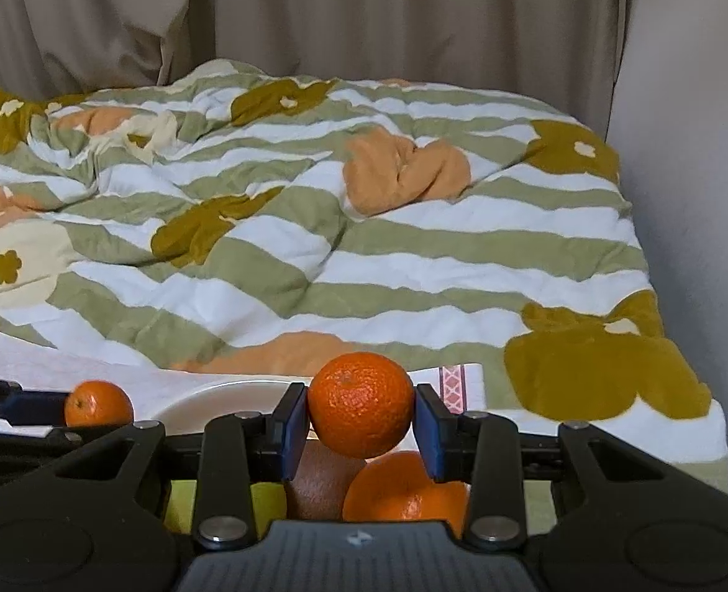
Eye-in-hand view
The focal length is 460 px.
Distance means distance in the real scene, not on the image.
Q: how far is it the spot at pixel <443, 347> to the spot at pixel <230, 132>
A: ~69.5 cm
Q: How much farther than the spot at pixel <569, 573> is the spot at pixel <443, 347> from the camera?
A: ~44.0 cm
Q: camera to the spot at pixel <236, 150> distance pls
A: ~84.5 cm
Q: How far is the spot at pixel <635, 308> from me, looking through this camera?
A: ~50.2 cm
Q: Which of the spot at pixel <204, 316> and the spot at pixel <226, 176> is the camera farther from?
A: the spot at pixel <226, 176>
